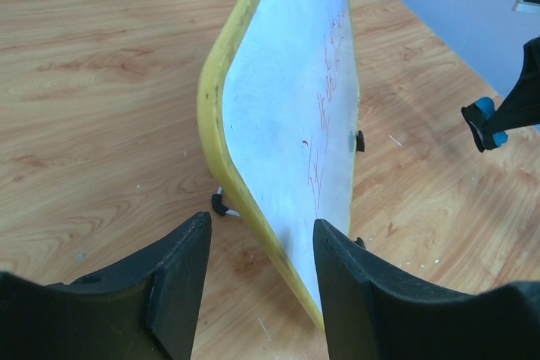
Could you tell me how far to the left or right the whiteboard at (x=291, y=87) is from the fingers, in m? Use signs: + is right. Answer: 0.014
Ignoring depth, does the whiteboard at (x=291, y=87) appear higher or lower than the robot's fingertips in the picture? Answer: higher
